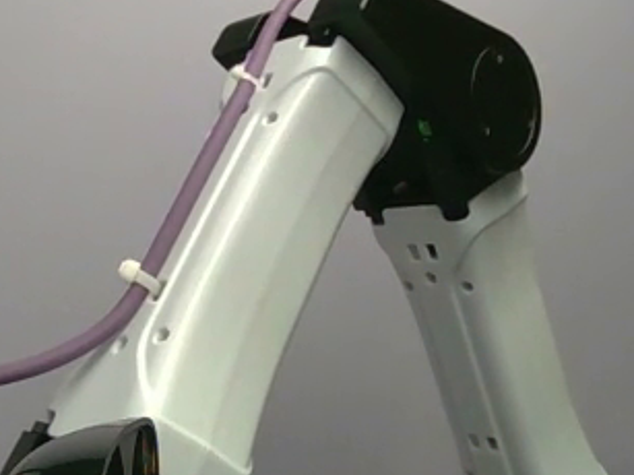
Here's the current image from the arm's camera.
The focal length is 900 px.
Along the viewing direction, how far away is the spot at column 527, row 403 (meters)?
It's roughly 0.436 meters from the lens.
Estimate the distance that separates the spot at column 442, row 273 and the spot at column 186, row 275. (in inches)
Looks like 5.8 inches.
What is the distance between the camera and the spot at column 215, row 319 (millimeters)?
About 306 millimeters from the camera.
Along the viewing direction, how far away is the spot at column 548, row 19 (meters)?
The spot at column 548, row 19 sits about 0.763 meters away.
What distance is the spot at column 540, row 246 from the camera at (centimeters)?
79.3 centimeters from the camera.
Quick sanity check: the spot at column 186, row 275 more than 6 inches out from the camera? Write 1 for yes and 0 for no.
1
